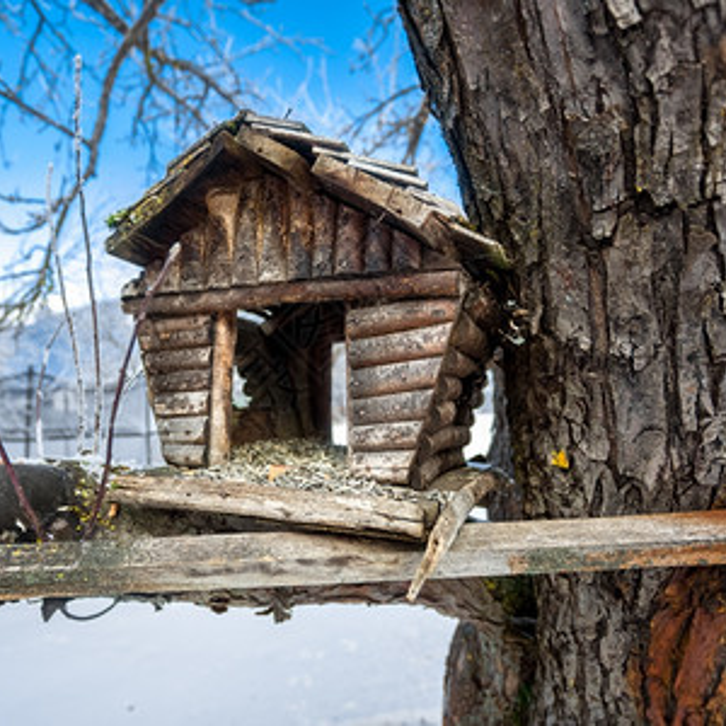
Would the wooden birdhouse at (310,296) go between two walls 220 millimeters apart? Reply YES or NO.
NO

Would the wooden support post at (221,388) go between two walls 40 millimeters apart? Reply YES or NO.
YES

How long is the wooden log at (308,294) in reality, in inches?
close to 9.8 inches

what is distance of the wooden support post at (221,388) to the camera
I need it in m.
Somewhere near 0.590 meters.

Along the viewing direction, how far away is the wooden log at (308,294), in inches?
Roughly 21.7 inches from the viewpoint.

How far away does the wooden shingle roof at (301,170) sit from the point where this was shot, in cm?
That's 53.4 centimeters.

